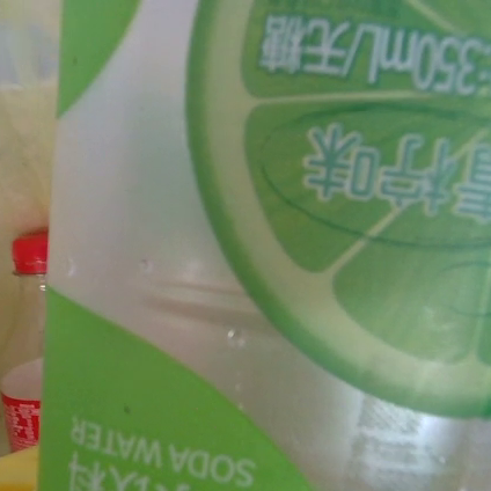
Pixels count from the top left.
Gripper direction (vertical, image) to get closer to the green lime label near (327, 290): up.
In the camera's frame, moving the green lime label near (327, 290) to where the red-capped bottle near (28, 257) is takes 115 mm to the left, 13 mm up and 183 mm forward.
